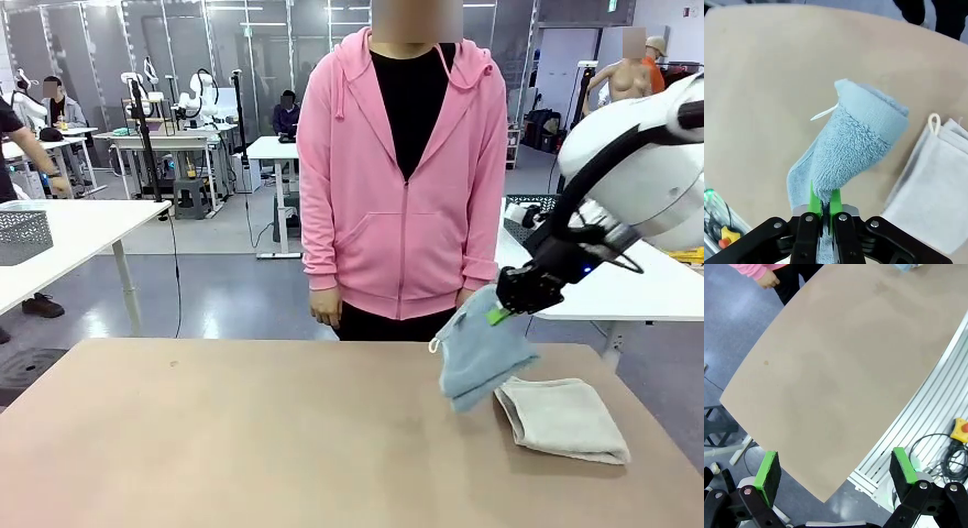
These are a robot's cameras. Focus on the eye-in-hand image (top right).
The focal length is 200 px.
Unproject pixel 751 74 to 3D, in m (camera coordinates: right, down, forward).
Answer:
(-0.219, -0.152, 0.476)

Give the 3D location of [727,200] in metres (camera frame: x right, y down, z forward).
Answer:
(-0.319, 0.205, 0.507)

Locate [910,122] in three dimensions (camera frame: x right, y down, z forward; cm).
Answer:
(13.0, -1.6, 33.1)

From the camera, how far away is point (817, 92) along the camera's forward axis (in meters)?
0.399

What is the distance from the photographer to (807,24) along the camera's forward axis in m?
0.416

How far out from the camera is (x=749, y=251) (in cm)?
7.8

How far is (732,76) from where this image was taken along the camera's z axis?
0.510 meters

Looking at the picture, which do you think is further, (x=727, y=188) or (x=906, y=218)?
(x=727, y=188)

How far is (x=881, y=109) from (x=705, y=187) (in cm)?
92.6

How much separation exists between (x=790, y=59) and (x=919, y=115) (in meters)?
0.301

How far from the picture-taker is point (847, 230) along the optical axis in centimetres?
9.6

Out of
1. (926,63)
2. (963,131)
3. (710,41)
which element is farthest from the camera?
(710,41)

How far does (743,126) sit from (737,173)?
13.1 cm

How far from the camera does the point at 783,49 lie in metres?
0.438

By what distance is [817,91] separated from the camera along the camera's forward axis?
1.311 ft

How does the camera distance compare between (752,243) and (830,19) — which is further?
(830,19)

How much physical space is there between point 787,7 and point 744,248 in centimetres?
53.5

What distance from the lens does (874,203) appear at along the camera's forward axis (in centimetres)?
34.9

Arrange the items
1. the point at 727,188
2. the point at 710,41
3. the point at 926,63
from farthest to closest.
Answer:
1. the point at 710,41
2. the point at 727,188
3. the point at 926,63

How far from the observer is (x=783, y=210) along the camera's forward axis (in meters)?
0.426

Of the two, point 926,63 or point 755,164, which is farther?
point 755,164

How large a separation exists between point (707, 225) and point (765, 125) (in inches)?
28.03
